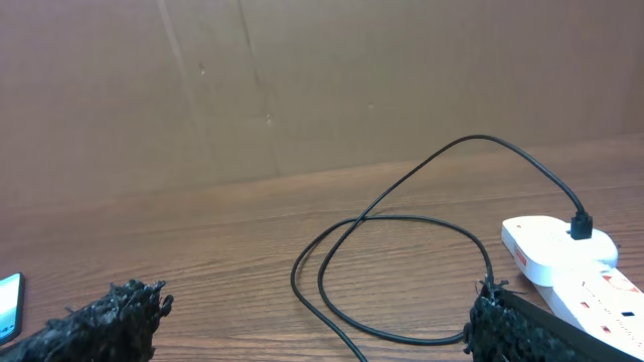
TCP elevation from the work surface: 190 millimeters
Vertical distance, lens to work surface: 261 millimeters
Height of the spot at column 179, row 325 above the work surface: 0 millimeters
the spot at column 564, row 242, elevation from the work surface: 58 millimeters
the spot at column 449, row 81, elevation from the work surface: 134 millimeters
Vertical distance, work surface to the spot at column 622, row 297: 26 millimeters
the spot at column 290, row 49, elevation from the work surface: 232 millimeters
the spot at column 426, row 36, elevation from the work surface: 212 millimeters
